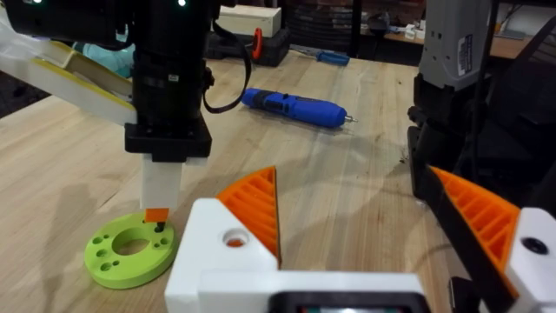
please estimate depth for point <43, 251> Around 337 millimetres.
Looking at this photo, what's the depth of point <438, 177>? Around 156 millimetres.
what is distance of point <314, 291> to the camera Around 82 millimetres.
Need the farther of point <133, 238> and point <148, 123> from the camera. Point <133, 238>.
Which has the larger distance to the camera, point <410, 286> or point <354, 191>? Point <354, 191>.
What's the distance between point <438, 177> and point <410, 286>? Around 89 millimetres.
